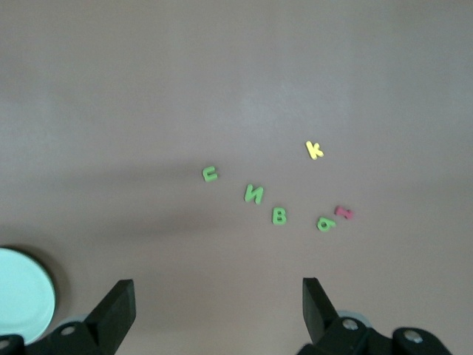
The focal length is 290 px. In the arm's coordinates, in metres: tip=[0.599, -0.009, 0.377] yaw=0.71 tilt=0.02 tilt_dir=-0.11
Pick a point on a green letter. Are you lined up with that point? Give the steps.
Green letter: pixel (256, 192)
Spot straight below the gripper: (227, 184)
Offset right in the image ≈ 0.054 m
Offset up in the image ≈ -0.016 m
Image right, in the arm's axes = (cos(yaw), sin(yaw)) = (cos(0.71), sin(0.71)) = (0.758, 0.652)
Image up, in the arm's axes = (-sin(yaw), cos(yaw)) = (-0.652, 0.758)
Move = offset right × image right + offset up × image up = 0.054 × (0.758, 0.652) + (-0.016) × (-0.652, 0.758) = (0.051, 0.023) m
New position = tip + move = (0.599, -0.009) + (0.051, 0.023) = (0.650, 0.014) m
Length of the move = √(0.051² + 0.023²) = 0.056 m
Lined up (within 0.02 m)? 0.056 ≥ 0.02, so no
